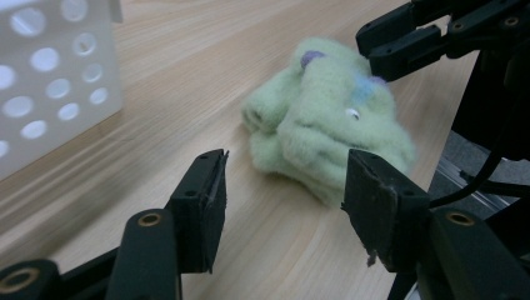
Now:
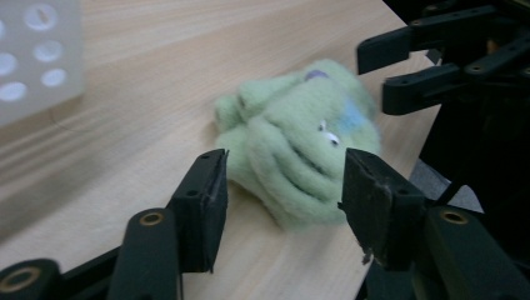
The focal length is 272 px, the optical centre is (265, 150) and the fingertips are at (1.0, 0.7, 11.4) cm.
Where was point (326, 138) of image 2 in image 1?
[348, 114]
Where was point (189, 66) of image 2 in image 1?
[209, 73]
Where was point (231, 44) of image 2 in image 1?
[246, 46]
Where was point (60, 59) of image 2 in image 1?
[101, 79]
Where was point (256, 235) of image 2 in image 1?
[292, 216]
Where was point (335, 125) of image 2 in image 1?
[351, 100]
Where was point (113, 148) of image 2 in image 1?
[153, 151]
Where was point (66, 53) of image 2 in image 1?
[105, 74]
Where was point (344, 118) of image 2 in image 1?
[357, 90]
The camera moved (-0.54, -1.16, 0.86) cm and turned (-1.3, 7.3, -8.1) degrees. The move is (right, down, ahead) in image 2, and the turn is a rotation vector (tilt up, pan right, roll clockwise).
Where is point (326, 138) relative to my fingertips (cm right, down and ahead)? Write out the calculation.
Same point in image 1: (348, 114)
Lens distortion: small
With the camera's turn undone = (348, 114) rotated by (1.3, -7.3, 8.1) degrees = (316, 118)
Parallax in y = 118 − 138 = -20 px
Pixels from centre = 118 − 150 = -32 px
Depth = (focal length × move down − pixels from centre × move ahead) / parallax = (272 × (-1.16) − (-32) × 0.86) / (-20) = (-315.52 − (-27.52)) / (-20) = -288 / (-20) = 14.4 cm
Right of the camera = (x − centre x) × depth / focal length = (326 − 265) × 14.4 / 272 = 3.2 cm
Down from the camera = (y − centre y) × depth / focal length = (138 − 150) × 14.4 / 272 = -0.6 cm
Offset = (right, down, depth) − fingertips = (3.2, -0.6, 14.4) − (1.0, 0.7, 11.4) = (2.2, -1.3, 3.0) cm
Between the fingers? no
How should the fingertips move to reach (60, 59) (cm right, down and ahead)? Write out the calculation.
Same point in image 1: (101, 79)
Lens distortion: small
With the camera's turn undone = (101, 79) rotated by (1.3, -7.3, 8.1) degrees = (62, 38)
Parallax in y = 38 − 59 = -21 px
Pixels from centre = 38 − 150 = -112 px
Depth = (focal length × move down − pixels from centre × move ahead) / parallax = (272 × (-1.16) − (-112) × 0.86) / (-21) = (-315.52 − (-96.32)) / (-21) = -219.2 / (-21) = 10.4 cm
Right of the camera = (x − centre x) × depth / focal length = (60 − 265) × 10.4 / 272 = -7.8 cm
Down from the camera = (y − centre y) × depth / focal length = (59 − 150) × 10.4 / 272 = -3.5 cm
Offset = (right, down, depth) − fingertips = (-7.8, -3.5, 10.4) − (1.0, 0.7, 11.4) = (-8.8, -4.2, -1.0) cm
Between the fingers? no
